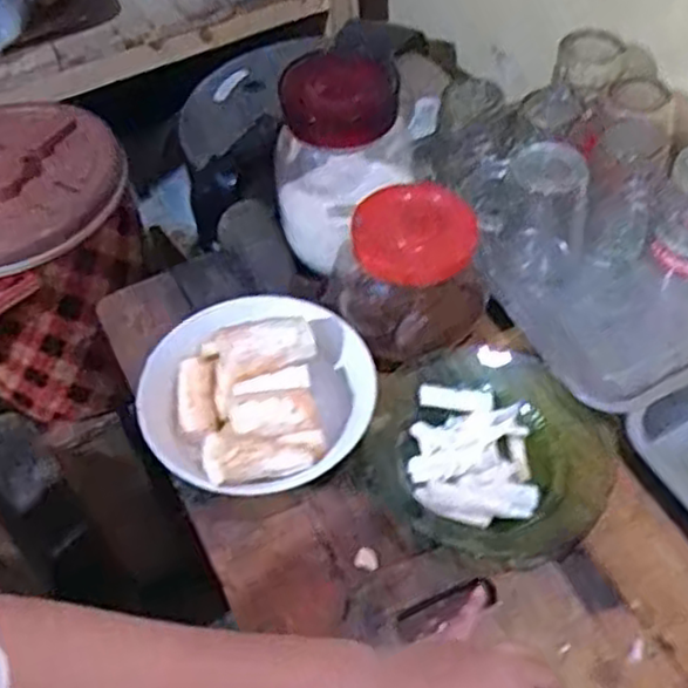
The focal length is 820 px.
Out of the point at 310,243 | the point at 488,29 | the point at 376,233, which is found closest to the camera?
the point at 376,233

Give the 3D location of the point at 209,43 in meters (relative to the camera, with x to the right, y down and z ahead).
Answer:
(-0.214, -0.476, 1.279)

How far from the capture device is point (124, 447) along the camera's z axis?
3.679ft

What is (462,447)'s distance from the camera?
66.6 centimetres

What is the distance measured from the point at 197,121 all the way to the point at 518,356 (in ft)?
2.018

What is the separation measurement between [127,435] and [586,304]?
641 mm

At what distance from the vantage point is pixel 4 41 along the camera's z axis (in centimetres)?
118.2

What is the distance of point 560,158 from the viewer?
72.6cm

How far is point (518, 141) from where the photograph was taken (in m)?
0.781

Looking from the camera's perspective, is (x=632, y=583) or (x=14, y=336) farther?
(x=14, y=336)

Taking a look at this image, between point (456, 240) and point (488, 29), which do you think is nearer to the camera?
point (456, 240)

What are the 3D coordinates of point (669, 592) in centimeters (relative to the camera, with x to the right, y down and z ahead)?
(24.1, 18.3, 61.8)

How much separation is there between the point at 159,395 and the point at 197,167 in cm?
42.8

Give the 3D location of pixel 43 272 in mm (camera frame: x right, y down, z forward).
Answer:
(-322, -77, 879)

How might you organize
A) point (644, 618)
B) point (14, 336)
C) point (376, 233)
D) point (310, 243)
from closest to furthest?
point (644, 618) < point (376, 233) < point (310, 243) < point (14, 336)

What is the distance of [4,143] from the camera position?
3.145ft

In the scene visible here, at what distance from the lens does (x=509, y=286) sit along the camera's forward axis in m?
0.819

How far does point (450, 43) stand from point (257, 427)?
2.789 ft

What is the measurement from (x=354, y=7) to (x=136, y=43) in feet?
1.130

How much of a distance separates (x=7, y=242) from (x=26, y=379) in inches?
7.97

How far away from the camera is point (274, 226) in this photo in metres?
0.808

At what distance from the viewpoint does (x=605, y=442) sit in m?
0.689

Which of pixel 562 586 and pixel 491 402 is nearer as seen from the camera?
pixel 562 586
